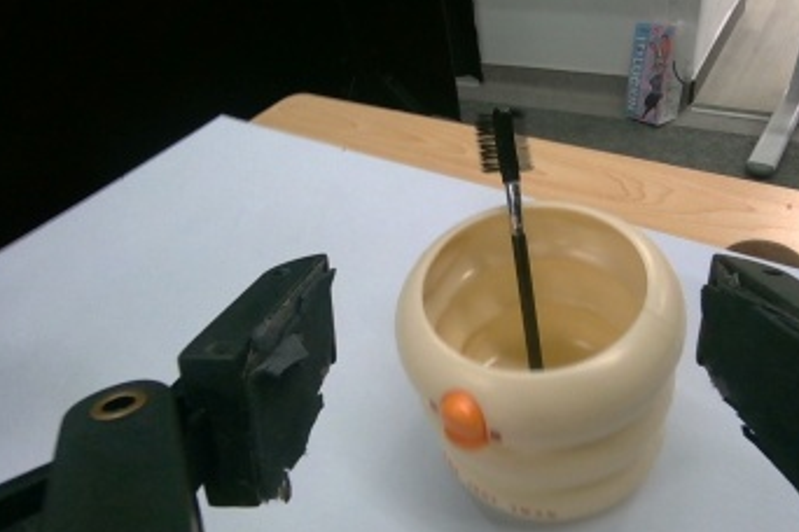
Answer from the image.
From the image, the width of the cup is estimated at four inches.
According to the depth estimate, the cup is six inches from the camera.
